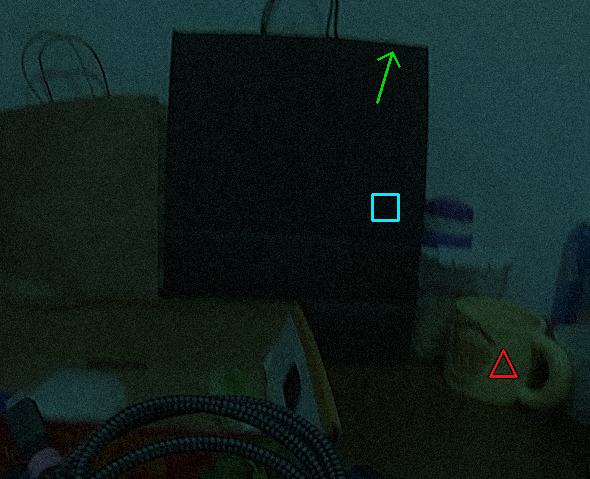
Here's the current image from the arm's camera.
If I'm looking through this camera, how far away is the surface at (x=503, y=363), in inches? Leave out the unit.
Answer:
18.1
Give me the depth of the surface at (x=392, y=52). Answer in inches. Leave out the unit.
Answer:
19.6
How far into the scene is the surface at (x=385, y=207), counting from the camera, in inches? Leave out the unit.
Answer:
20.3
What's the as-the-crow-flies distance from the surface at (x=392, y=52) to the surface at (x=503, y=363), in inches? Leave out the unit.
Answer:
12.1
